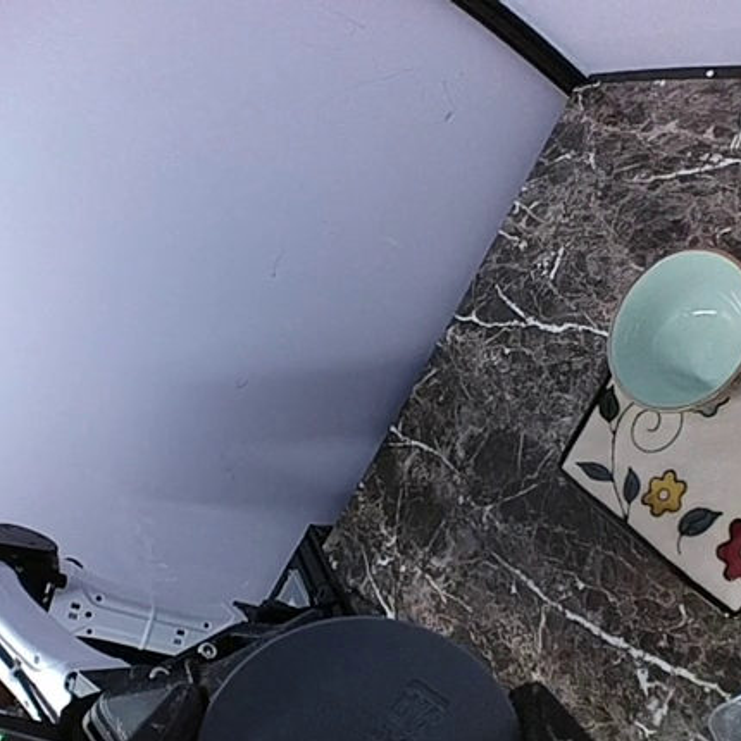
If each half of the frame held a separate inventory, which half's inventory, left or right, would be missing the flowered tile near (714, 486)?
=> Left.
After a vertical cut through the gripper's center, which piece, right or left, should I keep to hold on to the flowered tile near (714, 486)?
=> Right.
